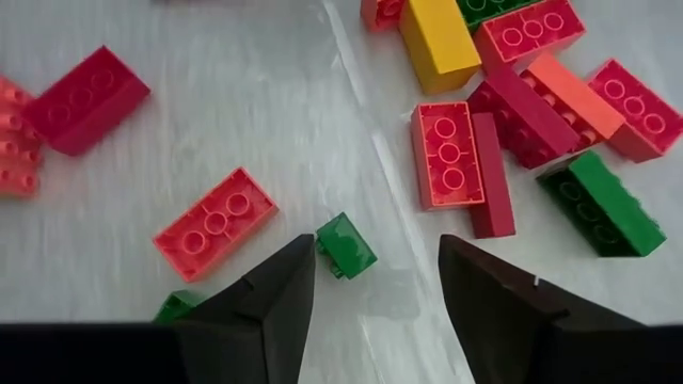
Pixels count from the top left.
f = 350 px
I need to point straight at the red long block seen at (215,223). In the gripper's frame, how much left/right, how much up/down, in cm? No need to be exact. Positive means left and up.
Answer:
(8, -3)
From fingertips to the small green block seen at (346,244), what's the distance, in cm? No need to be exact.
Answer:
8
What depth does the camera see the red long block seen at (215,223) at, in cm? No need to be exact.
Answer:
20
